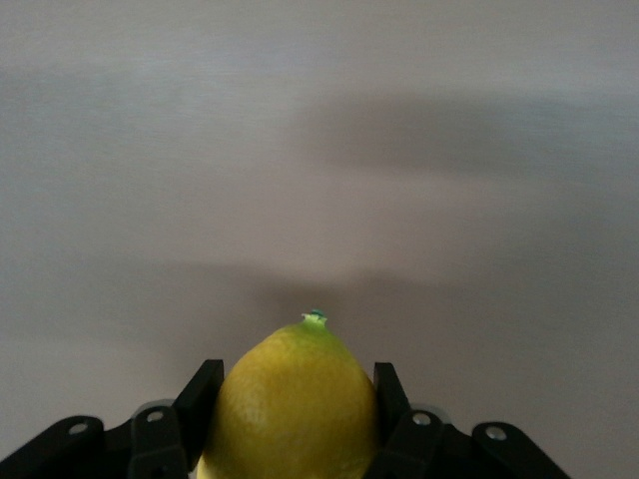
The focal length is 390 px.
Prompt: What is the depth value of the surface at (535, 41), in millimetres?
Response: 162mm

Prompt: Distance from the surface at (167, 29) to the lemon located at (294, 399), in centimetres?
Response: 16.1cm

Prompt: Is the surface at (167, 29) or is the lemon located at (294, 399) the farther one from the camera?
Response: The surface at (167, 29)

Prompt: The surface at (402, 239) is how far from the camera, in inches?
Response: 7.6in

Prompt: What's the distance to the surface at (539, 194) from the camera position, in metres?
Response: 0.182m

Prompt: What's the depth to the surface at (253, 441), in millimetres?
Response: 113mm

